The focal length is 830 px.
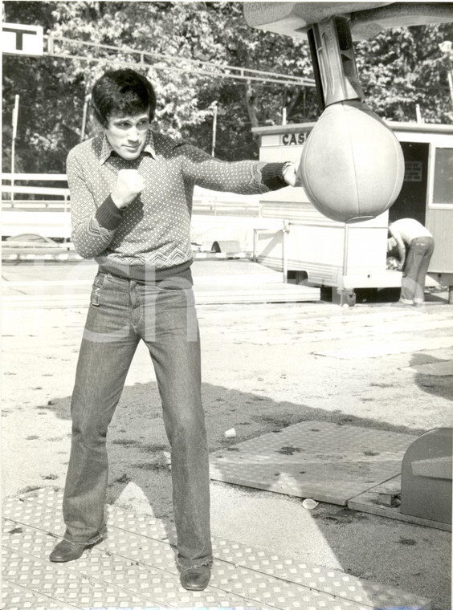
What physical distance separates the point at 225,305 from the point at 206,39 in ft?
45.4

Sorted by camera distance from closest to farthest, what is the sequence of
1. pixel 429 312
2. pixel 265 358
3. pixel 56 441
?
1. pixel 56 441
2. pixel 265 358
3. pixel 429 312

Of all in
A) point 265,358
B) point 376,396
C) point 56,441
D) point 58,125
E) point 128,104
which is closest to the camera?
point 128,104

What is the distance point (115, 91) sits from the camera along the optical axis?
324 centimetres

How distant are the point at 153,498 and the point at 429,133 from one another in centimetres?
936

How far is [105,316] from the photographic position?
134 inches

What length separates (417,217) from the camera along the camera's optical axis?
14766 millimetres

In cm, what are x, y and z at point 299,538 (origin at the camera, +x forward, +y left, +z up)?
(382, -33, -107)

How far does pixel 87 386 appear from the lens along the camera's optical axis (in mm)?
3404

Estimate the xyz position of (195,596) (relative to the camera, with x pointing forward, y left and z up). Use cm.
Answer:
(320, 12, -112)

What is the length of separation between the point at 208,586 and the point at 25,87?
2757cm

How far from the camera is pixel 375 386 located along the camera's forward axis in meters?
6.96

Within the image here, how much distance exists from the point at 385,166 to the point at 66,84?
26.5 meters

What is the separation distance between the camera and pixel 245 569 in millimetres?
3441

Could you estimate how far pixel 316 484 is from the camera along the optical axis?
14.6ft

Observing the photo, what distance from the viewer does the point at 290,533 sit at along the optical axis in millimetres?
3873

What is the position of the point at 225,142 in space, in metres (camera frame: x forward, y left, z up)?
(33.97, 0.05, 6.63)

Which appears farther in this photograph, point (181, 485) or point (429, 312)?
point (429, 312)

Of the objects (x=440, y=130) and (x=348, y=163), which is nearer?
(x=348, y=163)

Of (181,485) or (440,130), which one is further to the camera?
(440,130)

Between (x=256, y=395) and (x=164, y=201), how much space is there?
3479 millimetres

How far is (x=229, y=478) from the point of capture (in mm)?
4566

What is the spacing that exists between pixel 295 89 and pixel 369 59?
4176 mm
